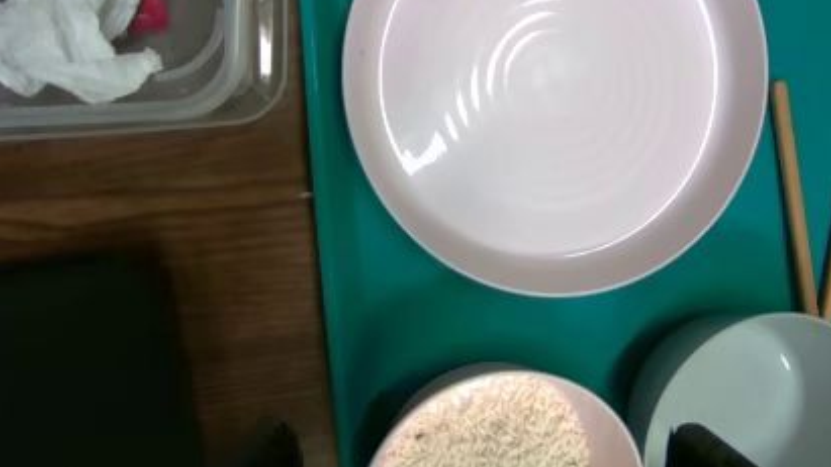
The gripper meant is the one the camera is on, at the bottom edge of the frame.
To center on the white plate @ (x=557, y=65), the arm must translate right.
To center on the teal tray @ (x=332, y=318), the arm must translate left.
Depth-wise, along the approach, the white plate @ (x=557, y=65) lies in front of the fingers by 0.221 metres.
To be level with the teal tray @ (x=332, y=318), the gripper must still advance 0.163 metres.
